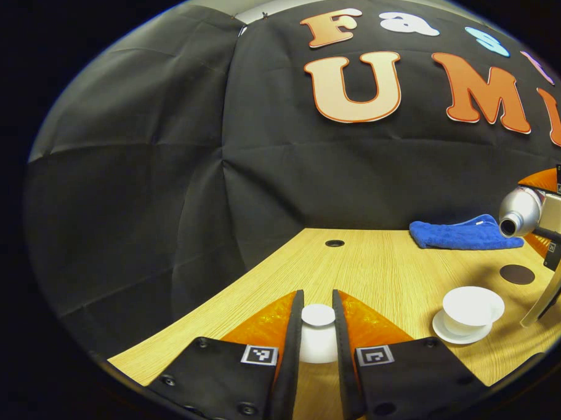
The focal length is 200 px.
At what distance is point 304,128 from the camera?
0.577 m

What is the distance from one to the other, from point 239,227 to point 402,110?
709mm

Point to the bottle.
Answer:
(520, 211)

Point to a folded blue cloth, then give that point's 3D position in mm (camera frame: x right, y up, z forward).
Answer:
(460, 234), at (485, -77, 364)

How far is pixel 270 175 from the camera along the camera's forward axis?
655 millimetres

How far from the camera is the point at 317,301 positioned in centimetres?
27.3

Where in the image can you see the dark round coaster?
[516, 275]

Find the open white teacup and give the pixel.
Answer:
[471, 306]

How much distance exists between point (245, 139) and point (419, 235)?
64.5 cm

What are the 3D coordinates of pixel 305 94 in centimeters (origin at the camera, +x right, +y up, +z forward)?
(6.4, 43.2, 54.0)

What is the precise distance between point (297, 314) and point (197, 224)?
1.716ft

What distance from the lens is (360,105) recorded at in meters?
0.478

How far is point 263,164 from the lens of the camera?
0.646 metres

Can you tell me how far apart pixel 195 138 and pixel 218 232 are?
0.350 meters

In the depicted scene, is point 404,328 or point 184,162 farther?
point 184,162

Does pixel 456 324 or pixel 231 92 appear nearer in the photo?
pixel 456 324

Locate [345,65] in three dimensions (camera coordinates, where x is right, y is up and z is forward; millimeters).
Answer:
(177, 535, 444)

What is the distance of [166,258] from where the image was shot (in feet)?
1.488

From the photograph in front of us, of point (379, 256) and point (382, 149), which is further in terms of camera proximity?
point (382, 149)

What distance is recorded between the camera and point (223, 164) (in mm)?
653

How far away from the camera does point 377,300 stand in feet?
0.826

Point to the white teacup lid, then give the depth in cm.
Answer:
(318, 342), 8.4 cm
